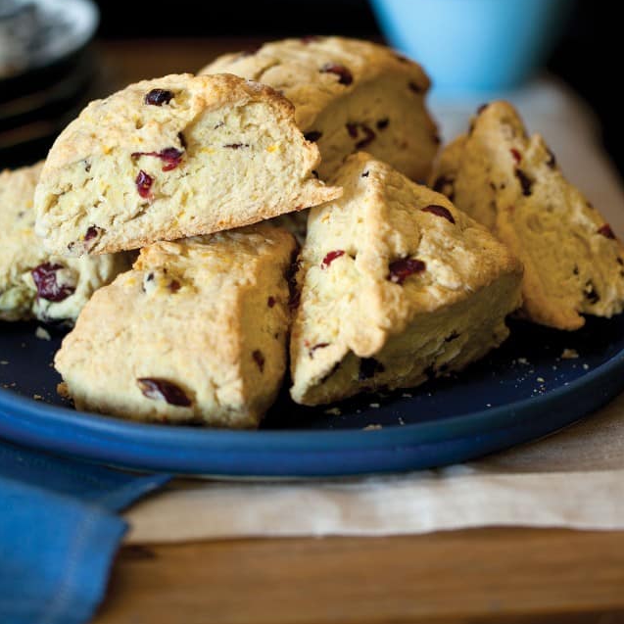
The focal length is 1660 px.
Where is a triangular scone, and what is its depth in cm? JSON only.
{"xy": [174, 165], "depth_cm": 54.4}
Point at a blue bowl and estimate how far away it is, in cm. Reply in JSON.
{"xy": [479, 8], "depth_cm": 77.5}
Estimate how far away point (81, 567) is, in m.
0.494
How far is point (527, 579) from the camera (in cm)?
49.9
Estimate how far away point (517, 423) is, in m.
0.527
